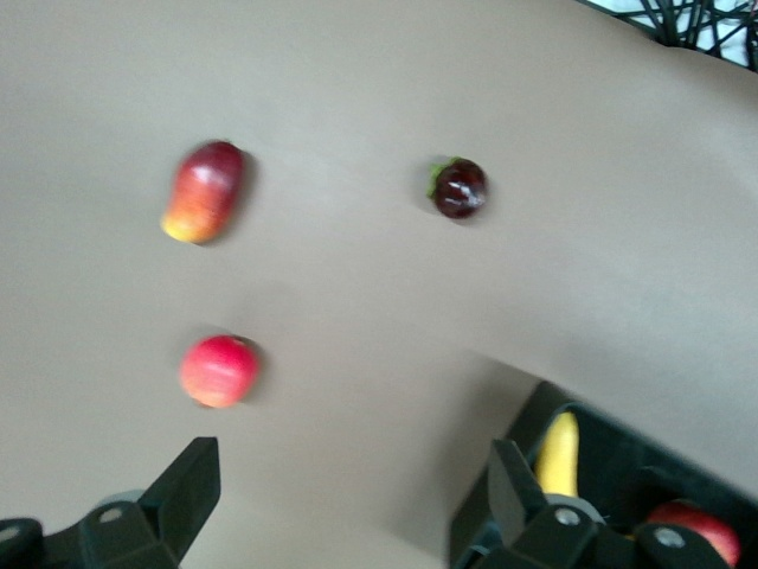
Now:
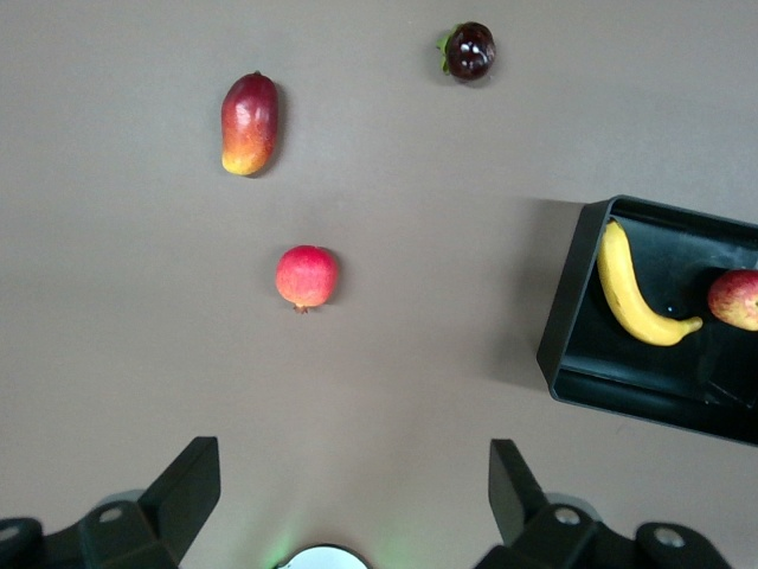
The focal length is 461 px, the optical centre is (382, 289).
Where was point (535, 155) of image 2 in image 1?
[503, 313]
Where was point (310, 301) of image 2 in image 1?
[214, 403]
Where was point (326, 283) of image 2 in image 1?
[235, 389]
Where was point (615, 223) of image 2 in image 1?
[570, 414]
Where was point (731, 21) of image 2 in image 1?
[736, 240]
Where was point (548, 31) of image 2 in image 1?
[550, 190]
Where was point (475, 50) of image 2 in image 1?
[464, 191]
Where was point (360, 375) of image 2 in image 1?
[252, 487]
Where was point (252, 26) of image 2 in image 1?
[241, 89]
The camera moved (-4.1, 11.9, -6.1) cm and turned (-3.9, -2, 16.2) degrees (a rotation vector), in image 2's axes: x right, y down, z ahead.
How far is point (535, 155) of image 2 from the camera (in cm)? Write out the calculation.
Match in image 1: (503, 313)
Lens distortion: small
With the camera's turn undone = (503, 313) rotated by (3.9, 2, -16.2) degrees = (518, 245)
Shift in y = 245 - 155 = 90 px
Pixels from centre = 245 - 289 = -44 px
Depth = (focal length · move down - pixels from centre · move ahead) / shift = (461 · 11.9 - (-44) · (-6.1)) / 90 = (5485.9 - 268.4) / 90 = 5217.5 / 90 = 58.0 cm
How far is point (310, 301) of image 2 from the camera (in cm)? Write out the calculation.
Match in image 1: (214, 403)
Lens distortion: small
With the camera's turn undone = (214, 403) rotated by (3.9, 2, -16.2) degrees = (267, 408)
Shift in y = 408 - 301 = 107 px
Pixels from centre = 408 - 289 = 119 px
Depth = (focal length · move down - pixels from centre · move ahead) / shift = (461 · 11.9 - 119 · (-6.1)) / 107 = (5485.9 - (-725.9)) / 107 = 6211.8 / 107 = 58.1 cm
